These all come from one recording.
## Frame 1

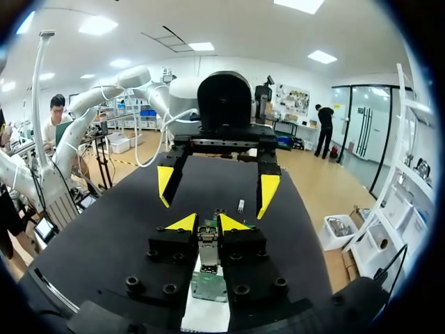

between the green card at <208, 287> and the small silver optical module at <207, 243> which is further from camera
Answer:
the green card
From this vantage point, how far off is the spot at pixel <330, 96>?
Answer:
~129.8 inches
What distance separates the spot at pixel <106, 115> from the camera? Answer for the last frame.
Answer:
~45.3 inches
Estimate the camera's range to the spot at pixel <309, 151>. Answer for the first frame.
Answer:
~141.6 inches
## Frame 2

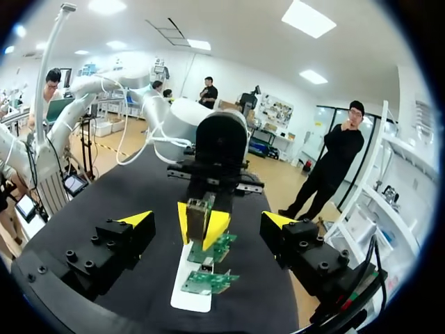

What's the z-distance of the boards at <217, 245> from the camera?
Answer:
~9.1 inches
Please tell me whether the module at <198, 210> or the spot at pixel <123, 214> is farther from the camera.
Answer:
the spot at pixel <123, 214>
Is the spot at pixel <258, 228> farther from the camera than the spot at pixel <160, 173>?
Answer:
no
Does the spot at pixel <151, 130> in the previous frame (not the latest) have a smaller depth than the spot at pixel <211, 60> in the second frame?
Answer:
no
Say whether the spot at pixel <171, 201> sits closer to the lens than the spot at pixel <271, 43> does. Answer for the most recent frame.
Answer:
yes
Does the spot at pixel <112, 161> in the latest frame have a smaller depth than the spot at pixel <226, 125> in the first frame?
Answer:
no
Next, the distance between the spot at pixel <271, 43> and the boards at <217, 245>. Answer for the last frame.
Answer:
~130.8 inches
